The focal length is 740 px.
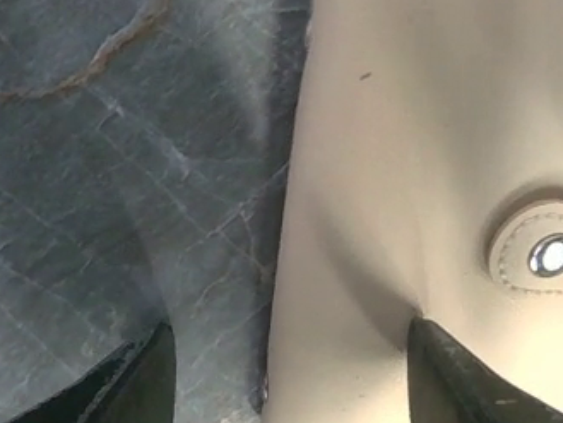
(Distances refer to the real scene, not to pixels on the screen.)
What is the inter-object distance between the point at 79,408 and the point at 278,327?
6.0 centimetres

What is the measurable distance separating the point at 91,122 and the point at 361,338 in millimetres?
66

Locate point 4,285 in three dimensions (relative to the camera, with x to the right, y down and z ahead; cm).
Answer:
(-5.2, 1.4, 13.9)

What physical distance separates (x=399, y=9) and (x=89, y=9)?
5.1cm

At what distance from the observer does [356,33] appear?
12.6 centimetres

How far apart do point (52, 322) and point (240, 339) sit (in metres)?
0.038

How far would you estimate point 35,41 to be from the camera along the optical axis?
0.407 ft

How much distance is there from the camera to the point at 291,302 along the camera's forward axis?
0.483ft

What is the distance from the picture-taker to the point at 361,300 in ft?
0.472

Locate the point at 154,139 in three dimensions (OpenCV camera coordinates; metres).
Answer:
(-0.023, -0.013, 0.135)

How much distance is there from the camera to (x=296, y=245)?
14.2 centimetres

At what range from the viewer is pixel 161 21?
12.7 cm

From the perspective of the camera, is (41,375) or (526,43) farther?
(41,375)

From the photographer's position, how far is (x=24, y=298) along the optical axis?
0.142 metres

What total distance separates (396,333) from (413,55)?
5.6 cm

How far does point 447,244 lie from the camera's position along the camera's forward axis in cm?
14.0

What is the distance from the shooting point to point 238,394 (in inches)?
6.35

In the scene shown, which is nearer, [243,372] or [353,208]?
[353,208]

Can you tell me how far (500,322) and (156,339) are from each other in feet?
0.233

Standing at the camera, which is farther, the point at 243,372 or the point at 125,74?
the point at 243,372

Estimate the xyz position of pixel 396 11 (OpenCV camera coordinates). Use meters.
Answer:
(0.019, -0.033, 0.125)
